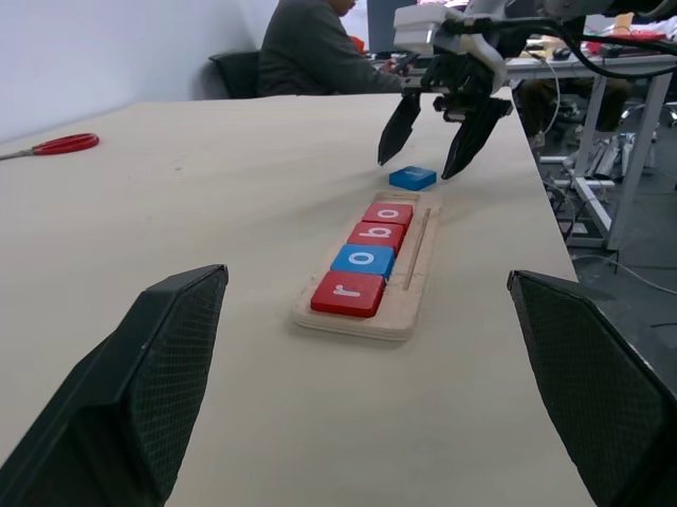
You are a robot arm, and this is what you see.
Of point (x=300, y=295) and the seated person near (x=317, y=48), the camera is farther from the seated person near (x=317, y=48).
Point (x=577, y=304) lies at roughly 2.9 inches from the camera.
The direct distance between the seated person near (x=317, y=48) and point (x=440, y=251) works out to 35.4 inches.
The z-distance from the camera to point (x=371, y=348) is 7.5 inches.
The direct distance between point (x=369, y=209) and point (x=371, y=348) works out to 5.1 inches.
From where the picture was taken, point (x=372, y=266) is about 8.8 inches away.
